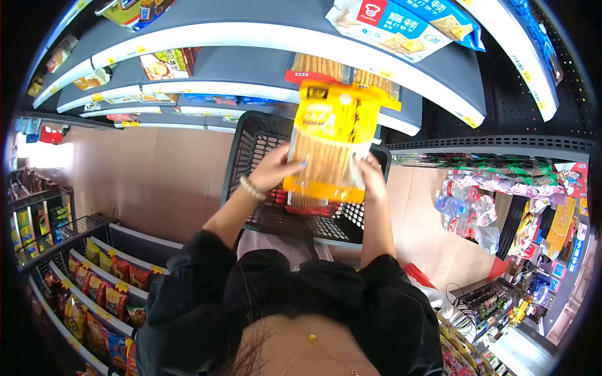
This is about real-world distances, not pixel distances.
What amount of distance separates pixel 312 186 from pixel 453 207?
1640mm

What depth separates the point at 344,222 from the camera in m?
0.858

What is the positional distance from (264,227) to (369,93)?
47.1 centimetres

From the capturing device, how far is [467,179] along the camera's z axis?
62.9 cm

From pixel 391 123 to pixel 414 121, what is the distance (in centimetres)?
9.8

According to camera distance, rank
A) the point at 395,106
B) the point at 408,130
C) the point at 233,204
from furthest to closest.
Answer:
1. the point at 408,130
2. the point at 395,106
3. the point at 233,204

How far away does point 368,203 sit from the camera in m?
0.412

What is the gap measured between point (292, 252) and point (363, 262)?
174 millimetres

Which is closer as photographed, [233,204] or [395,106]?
[233,204]

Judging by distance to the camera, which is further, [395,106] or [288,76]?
[395,106]

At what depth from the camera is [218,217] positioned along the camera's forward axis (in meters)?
0.331

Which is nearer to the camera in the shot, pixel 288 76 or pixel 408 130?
pixel 288 76

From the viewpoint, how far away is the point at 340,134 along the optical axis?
0.362 meters

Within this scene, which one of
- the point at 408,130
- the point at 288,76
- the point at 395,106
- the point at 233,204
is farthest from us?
the point at 408,130

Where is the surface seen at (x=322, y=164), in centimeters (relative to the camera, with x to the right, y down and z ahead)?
(3.1, -5.1, 37.3)

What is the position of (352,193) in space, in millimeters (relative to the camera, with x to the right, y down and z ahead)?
(93, 5, 389)

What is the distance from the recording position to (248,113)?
52.9 cm

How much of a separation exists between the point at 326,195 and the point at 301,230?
10.38 inches

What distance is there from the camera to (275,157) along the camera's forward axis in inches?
14.58

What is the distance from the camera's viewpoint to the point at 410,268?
151.8 cm

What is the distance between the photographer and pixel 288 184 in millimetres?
389

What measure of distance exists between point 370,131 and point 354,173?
0.095 metres

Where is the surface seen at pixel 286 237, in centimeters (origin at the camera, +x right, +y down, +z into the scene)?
(-5.8, 13.3, 55.0)
